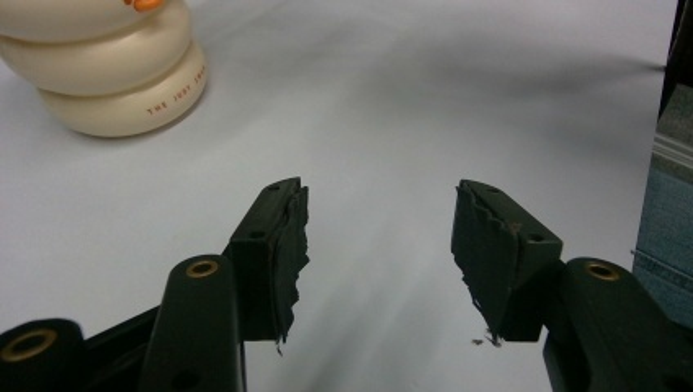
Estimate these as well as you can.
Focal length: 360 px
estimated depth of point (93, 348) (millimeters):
61
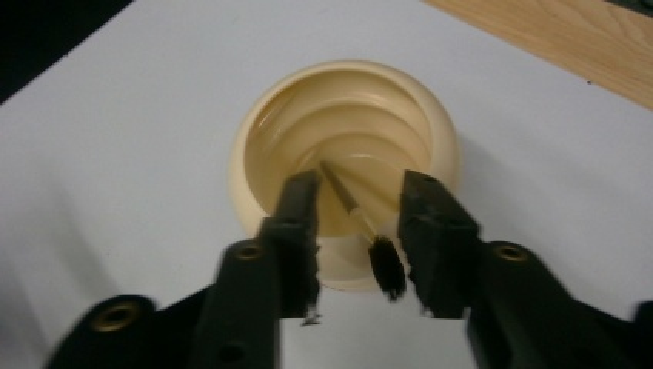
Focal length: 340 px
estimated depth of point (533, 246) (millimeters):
200
